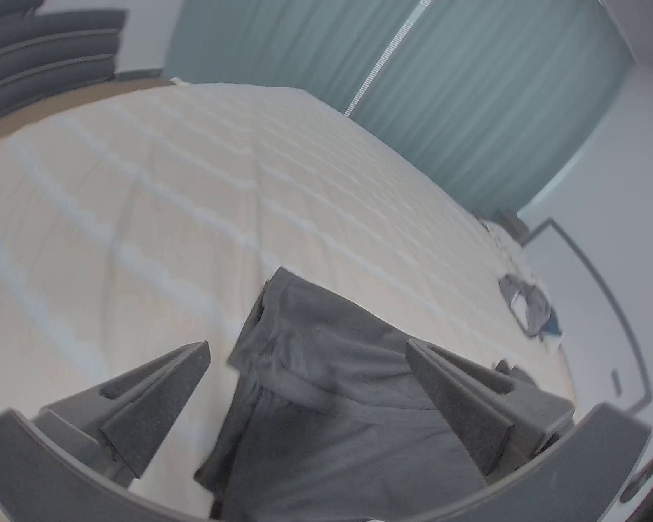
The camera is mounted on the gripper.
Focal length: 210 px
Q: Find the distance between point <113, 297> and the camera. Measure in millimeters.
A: 103 mm
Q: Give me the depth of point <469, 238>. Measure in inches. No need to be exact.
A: 32 in
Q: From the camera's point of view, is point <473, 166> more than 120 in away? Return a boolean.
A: false
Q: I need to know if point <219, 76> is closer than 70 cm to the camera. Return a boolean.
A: false
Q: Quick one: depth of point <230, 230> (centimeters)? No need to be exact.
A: 19 cm
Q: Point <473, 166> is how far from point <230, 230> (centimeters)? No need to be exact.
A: 186 cm
